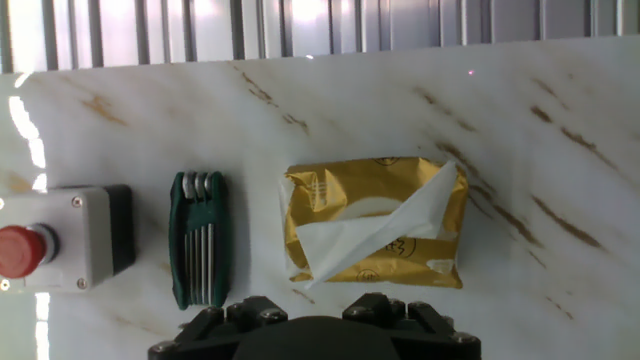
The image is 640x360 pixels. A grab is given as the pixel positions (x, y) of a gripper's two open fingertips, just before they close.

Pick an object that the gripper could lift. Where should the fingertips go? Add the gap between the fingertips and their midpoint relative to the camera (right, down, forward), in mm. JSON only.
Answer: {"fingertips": [[163, 237], [242, 237]], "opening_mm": 66, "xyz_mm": [-99, 51, 374]}

